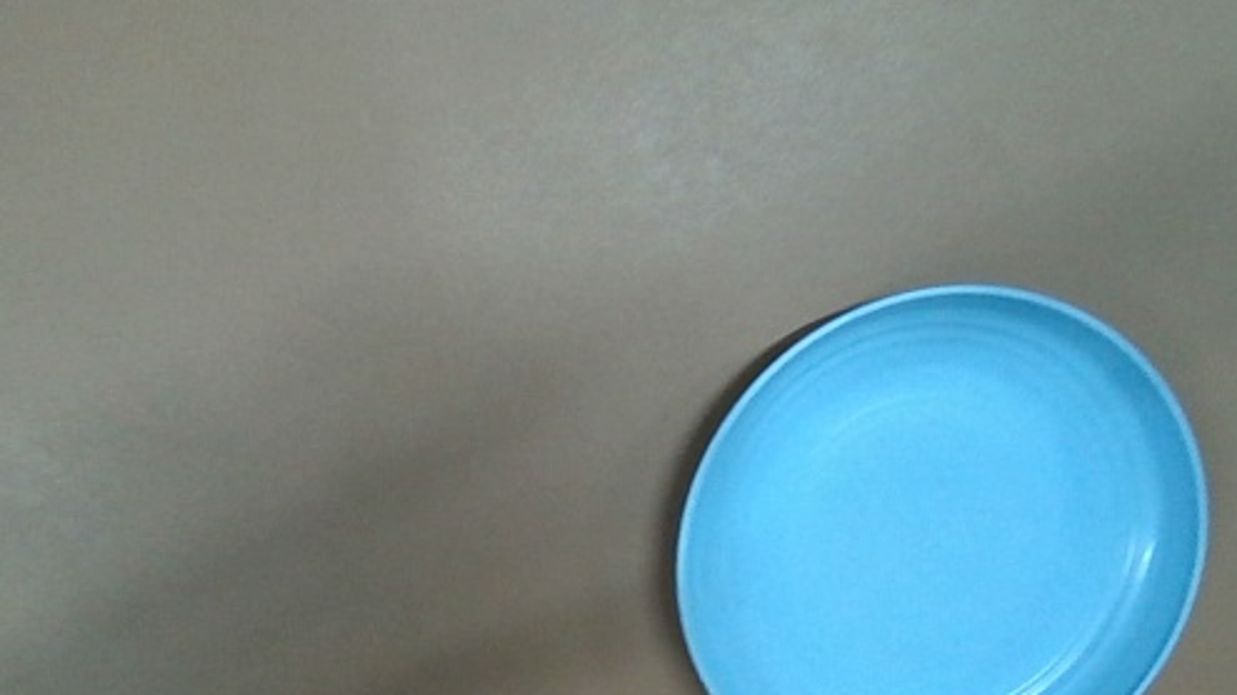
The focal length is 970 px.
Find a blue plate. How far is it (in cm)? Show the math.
Position in the image: (945, 526)
Edges: (680, 543), (1205, 543)
Span in the image = 1205 - 680 = 525 px
Actual span ~ 19.5 cm
Distance from the camera = focal length * actual span / span in the image = 970 * 19.5 / 525 = 36.0 cm
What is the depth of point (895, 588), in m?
0.37
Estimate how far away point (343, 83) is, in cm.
32.3
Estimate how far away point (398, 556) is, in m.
0.36
